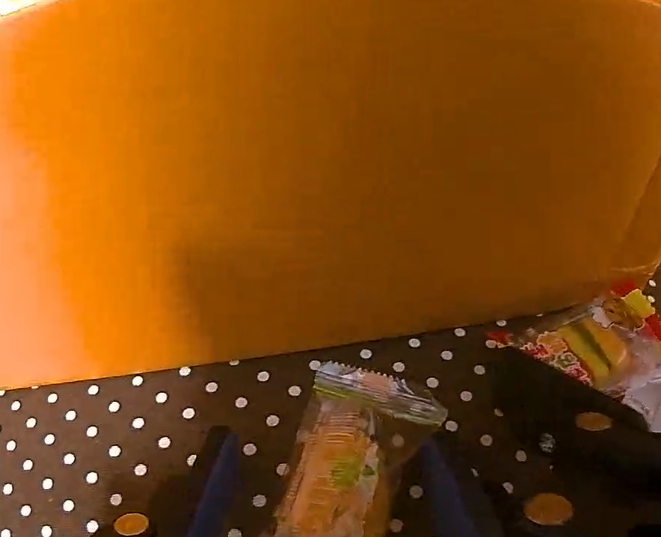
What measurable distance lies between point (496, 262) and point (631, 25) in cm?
7.6

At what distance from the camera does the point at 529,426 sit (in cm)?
10.4

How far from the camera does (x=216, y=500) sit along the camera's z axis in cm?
9.0

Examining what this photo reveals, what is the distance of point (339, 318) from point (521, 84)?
0.263 ft

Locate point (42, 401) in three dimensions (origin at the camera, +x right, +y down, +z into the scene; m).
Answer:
(-0.101, 0.044, 0.135)

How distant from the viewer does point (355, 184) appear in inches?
3.86

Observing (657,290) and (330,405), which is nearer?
(330,405)

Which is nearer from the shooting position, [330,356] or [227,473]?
[227,473]

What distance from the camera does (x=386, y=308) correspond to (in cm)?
13.3

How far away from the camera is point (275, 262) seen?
0.11 metres

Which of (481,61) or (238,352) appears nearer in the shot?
(481,61)

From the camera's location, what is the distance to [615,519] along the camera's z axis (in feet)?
0.18

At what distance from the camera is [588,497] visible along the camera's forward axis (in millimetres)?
62

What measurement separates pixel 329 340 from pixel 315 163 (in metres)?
0.06

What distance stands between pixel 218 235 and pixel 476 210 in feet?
0.20

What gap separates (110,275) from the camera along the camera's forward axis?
10.3 cm

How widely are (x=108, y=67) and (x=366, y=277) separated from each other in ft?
0.26

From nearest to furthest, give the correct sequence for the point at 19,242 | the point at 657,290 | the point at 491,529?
the point at 491,529 → the point at 19,242 → the point at 657,290

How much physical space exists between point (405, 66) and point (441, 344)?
96 millimetres

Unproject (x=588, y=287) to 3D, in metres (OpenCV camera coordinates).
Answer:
(0.090, 0.005, 0.145)

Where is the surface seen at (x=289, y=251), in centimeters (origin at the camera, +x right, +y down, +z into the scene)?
(-1.0, -0.4, 10.9)

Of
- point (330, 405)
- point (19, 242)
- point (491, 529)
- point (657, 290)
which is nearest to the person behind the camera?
point (491, 529)

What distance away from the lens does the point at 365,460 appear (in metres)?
0.11
